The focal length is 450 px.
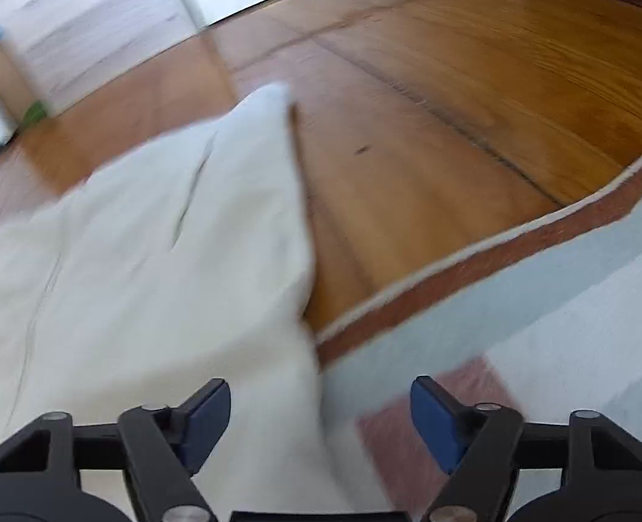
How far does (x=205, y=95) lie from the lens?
613 mm

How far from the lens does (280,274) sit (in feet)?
0.910

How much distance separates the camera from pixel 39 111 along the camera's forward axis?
103.1 cm

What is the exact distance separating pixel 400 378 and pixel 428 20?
555 mm

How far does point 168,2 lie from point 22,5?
385mm

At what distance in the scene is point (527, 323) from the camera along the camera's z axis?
0.653 ft

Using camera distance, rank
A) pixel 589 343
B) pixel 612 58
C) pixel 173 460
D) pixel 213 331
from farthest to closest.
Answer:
pixel 612 58
pixel 213 331
pixel 589 343
pixel 173 460

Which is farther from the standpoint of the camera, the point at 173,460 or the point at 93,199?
the point at 93,199

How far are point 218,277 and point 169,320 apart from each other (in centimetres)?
4.3

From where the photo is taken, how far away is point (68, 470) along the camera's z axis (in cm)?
6.4

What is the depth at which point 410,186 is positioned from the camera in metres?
0.307

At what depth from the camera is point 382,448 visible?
18.2 centimetres

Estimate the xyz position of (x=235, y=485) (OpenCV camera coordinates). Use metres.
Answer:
(-0.039, 0.102, 0.186)

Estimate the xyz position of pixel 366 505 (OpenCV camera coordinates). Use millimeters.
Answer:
(19, 100, 168)

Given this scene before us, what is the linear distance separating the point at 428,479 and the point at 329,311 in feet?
0.361

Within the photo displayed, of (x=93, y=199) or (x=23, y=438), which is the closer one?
(x=23, y=438)

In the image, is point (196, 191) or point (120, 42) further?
point (120, 42)

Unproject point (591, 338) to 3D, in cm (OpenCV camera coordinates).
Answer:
(12.4, 3.3, 17.9)

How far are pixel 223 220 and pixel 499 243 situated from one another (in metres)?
0.203

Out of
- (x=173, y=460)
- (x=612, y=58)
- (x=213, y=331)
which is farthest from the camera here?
(x=612, y=58)

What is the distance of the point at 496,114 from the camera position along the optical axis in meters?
0.343

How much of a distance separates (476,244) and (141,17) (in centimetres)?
105.5

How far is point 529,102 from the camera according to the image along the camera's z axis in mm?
342
